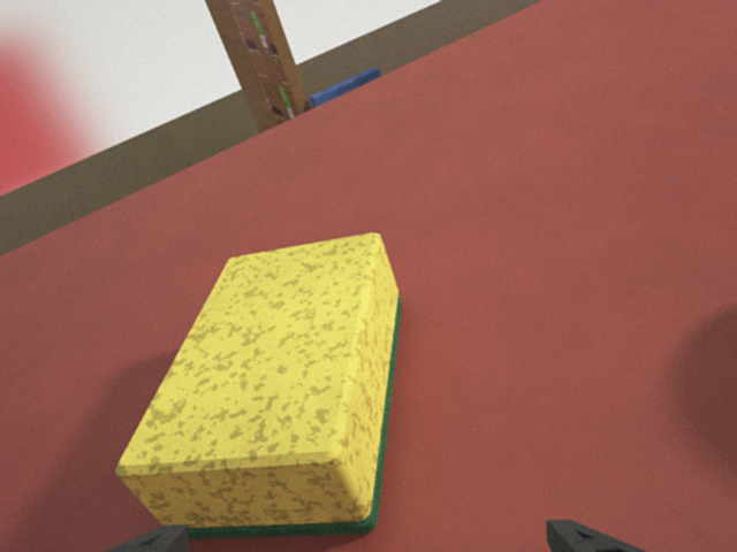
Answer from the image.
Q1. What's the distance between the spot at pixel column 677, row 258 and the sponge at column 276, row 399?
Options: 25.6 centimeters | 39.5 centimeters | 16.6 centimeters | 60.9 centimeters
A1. 16.6 centimeters

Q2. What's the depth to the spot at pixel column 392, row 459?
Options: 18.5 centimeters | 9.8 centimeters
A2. 18.5 centimeters

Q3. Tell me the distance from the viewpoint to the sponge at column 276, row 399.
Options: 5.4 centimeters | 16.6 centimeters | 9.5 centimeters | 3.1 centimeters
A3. 16.6 centimeters

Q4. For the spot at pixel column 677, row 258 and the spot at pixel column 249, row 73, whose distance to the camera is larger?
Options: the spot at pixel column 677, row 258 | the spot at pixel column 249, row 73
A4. the spot at pixel column 249, row 73

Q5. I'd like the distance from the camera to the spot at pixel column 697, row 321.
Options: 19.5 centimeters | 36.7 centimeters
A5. 19.5 centimeters

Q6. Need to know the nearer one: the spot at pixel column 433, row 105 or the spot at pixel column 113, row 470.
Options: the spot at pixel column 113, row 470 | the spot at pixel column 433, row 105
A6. the spot at pixel column 113, row 470

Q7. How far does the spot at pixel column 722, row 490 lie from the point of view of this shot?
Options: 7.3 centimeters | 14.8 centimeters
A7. 14.8 centimeters

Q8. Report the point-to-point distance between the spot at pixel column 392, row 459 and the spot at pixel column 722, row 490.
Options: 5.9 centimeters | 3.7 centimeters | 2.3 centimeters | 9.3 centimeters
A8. 9.3 centimeters

